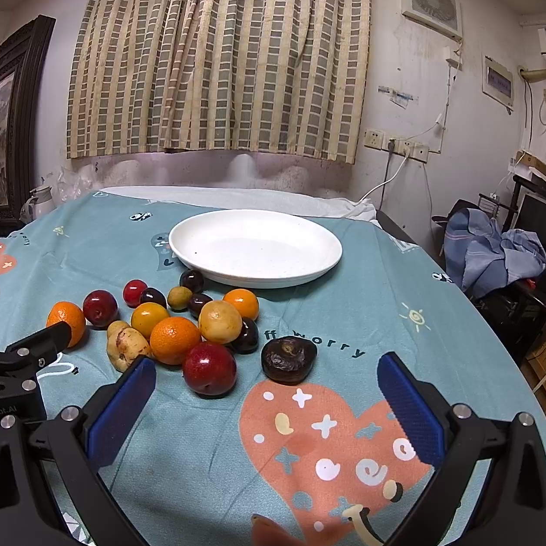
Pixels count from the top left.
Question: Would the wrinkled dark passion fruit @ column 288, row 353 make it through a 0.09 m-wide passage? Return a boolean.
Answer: True

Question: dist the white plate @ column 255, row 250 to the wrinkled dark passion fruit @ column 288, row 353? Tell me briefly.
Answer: It's about 0.233 m.

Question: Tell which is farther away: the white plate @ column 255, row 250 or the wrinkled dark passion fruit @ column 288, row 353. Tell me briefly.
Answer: Looks like the white plate.

